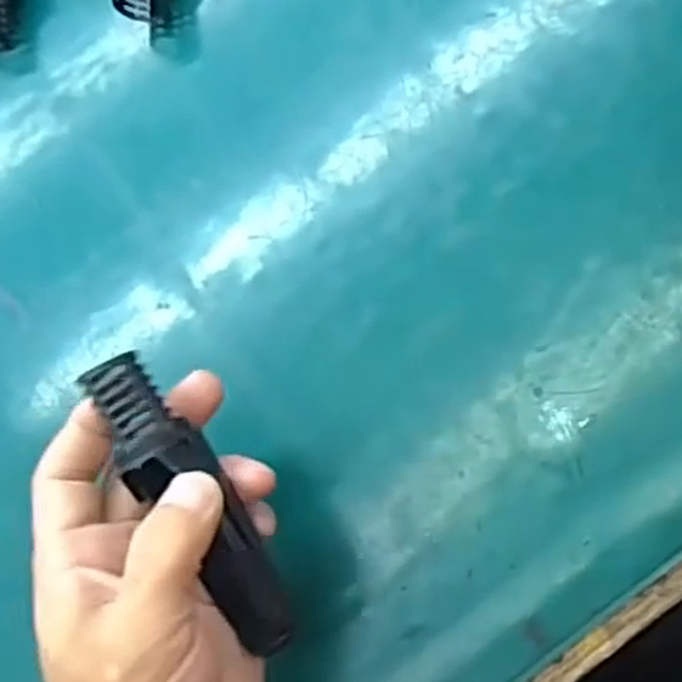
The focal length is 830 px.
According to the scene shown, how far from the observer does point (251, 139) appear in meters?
0.425

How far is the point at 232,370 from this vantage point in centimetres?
39.9

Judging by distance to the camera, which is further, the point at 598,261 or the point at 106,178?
the point at 106,178

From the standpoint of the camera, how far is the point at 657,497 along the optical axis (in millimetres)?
351

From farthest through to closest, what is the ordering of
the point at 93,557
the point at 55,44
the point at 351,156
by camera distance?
the point at 55,44
the point at 351,156
the point at 93,557

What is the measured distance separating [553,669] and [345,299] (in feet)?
0.631

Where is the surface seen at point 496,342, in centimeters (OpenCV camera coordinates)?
(7.3, 0.1, 38.0)

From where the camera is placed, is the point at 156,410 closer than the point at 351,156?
Yes

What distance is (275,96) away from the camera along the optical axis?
0.429 meters

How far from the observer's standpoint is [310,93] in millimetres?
425

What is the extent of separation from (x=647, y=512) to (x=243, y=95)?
0.926ft

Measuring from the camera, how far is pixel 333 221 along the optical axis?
0.403 m

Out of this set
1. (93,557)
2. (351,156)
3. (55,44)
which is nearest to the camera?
(93,557)

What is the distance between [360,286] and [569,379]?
0.353 ft

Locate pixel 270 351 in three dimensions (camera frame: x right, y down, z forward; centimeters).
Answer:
(-3.0, 0.6, 39.9)

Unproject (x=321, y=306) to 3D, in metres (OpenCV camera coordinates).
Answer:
(-0.007, -0.016, 0.399)

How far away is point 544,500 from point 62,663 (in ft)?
0.648

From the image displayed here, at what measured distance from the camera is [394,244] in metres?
0.396

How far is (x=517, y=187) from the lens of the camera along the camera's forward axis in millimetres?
387

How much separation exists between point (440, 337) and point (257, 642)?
0.153 metres

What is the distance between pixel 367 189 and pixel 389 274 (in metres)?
0.042

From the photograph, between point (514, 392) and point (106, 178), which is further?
point (106, 178)

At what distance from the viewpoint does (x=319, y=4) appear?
0.438 m
